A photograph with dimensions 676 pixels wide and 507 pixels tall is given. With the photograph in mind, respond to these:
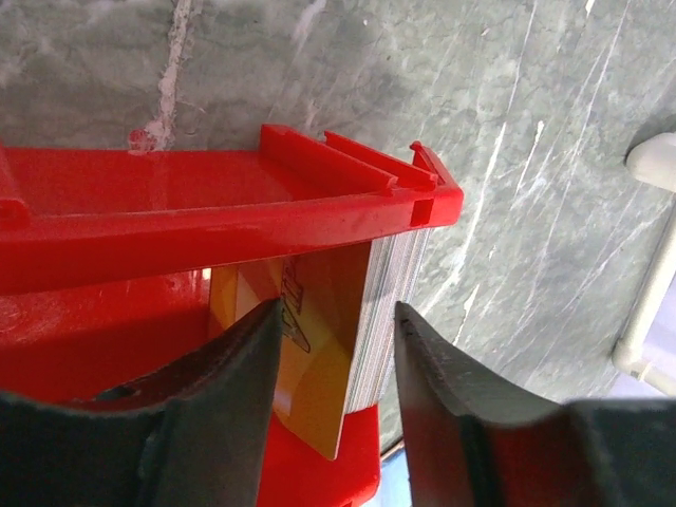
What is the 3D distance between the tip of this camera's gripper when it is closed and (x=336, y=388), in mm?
26

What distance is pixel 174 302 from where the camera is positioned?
170mm

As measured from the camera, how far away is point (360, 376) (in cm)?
15.3

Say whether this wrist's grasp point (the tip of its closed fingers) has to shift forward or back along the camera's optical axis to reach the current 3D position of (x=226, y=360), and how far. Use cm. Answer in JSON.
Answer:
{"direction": "back", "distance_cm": 5.6}

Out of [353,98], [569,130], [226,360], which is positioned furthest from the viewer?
[569,130]

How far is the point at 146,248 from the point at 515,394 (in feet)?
0.223

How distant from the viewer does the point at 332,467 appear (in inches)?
6.49

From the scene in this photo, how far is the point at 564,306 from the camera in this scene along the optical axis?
17.47 inches

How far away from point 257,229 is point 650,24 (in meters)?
0.347

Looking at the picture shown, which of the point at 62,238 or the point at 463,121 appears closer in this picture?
the point at 62,238

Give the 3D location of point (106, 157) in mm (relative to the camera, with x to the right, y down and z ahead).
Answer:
(-66, -27, 132)

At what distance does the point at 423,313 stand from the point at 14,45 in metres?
0.234

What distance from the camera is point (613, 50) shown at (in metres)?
0.288

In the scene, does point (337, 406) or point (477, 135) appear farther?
point (477, 135)

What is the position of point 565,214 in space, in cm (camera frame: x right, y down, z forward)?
(18.0, -3.1, 35.2)

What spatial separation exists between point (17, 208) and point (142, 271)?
2.1cm

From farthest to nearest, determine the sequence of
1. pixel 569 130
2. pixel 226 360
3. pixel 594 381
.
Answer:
pixel 594 381 > pixel 569 130 > pixel 226 360

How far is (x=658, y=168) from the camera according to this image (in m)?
0.352

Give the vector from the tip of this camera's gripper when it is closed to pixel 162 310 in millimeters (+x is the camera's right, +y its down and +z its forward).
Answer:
(-64, 2, 19)

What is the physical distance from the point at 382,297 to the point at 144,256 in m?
0.076

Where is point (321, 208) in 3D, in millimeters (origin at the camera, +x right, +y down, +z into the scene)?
(-3, -10, 100)

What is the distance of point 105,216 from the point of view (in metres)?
0.079

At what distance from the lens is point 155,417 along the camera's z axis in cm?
5.9

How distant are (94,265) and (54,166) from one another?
2.28 inches

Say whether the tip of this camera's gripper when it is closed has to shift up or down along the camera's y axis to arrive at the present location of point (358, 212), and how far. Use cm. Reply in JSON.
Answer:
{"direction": "up", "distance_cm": 2.8}

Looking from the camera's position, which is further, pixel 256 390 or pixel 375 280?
pixel 375 280

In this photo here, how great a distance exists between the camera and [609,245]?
44.6 cm
